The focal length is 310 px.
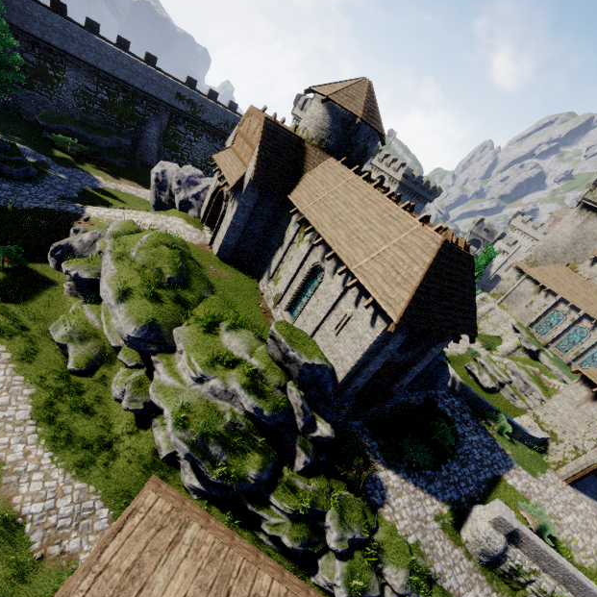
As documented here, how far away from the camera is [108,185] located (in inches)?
1206

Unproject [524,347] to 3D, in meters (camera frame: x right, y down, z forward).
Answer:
(27.55, 5.97, 37.27)

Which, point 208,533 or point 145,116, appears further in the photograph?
point 145,116

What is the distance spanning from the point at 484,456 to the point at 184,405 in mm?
18508

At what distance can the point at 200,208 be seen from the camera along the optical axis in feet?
83.2

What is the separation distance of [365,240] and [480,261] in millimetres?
8427

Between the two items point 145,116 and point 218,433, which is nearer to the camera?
point 218,433

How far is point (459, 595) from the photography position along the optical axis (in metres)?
13.9

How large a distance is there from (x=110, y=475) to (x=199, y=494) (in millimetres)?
3544

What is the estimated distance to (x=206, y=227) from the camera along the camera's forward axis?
2419cm

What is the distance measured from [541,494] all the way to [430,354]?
1228 cm

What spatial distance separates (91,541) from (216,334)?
8319 millimetres

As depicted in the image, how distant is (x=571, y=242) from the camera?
4142 cm

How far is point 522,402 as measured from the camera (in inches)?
1139

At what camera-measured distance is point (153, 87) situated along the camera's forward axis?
3630 cm

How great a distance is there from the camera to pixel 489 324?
44.4 metres

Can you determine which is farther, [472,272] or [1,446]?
[472,272]

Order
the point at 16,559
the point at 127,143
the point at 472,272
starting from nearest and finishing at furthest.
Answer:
the point at 16,559 → the point at 472,272 → the point at 127,143

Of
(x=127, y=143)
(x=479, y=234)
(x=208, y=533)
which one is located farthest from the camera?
(x=479, y=234)

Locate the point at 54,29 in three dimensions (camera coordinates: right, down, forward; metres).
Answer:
(-24.08, -26.57, 30.59)

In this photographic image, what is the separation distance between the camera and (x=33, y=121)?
34.7 meters

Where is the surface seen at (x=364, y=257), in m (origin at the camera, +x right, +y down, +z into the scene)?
(3.11, -1.94, 14.35)

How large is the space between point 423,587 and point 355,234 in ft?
52.4
